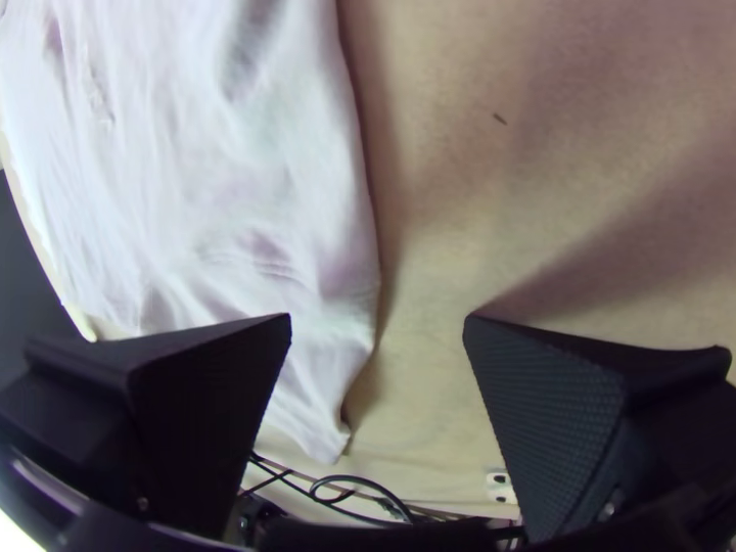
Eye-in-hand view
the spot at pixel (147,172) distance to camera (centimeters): 14.3
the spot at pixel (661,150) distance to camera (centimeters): 5.9
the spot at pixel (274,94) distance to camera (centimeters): 9.2
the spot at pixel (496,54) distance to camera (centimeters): 6.5
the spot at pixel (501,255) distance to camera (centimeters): 9.6
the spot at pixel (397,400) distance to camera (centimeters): 15.9
